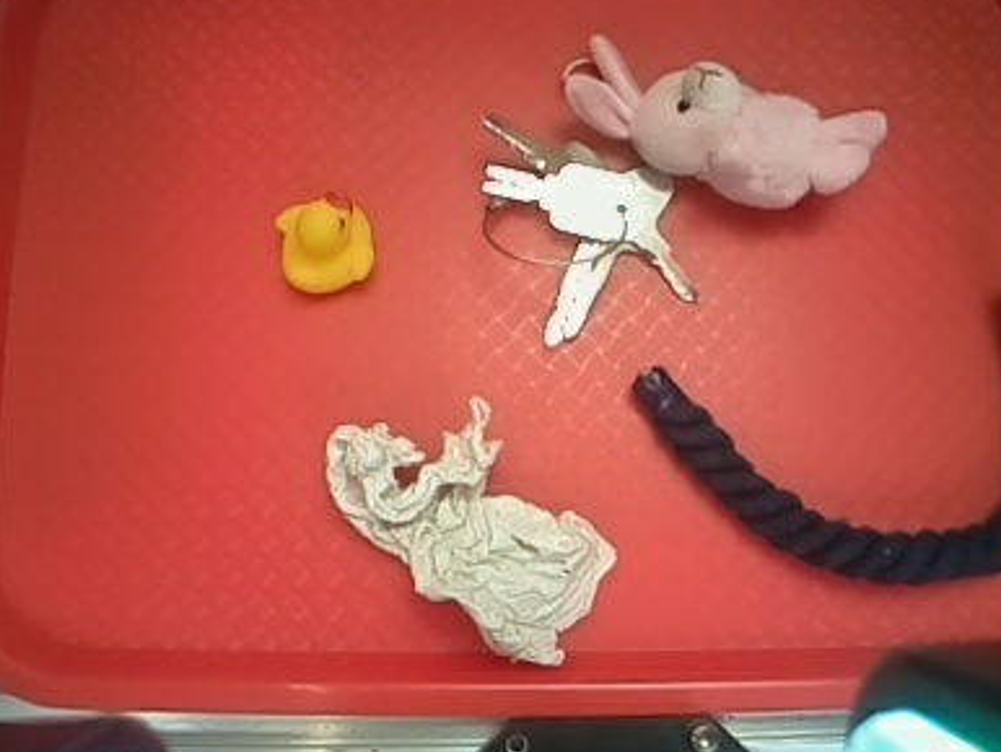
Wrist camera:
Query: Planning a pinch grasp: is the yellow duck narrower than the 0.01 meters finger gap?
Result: No.
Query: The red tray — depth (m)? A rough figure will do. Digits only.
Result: 0.28
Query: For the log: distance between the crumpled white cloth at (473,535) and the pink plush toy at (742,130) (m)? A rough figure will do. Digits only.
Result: 0.16
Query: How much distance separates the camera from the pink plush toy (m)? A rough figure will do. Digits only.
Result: 0.27
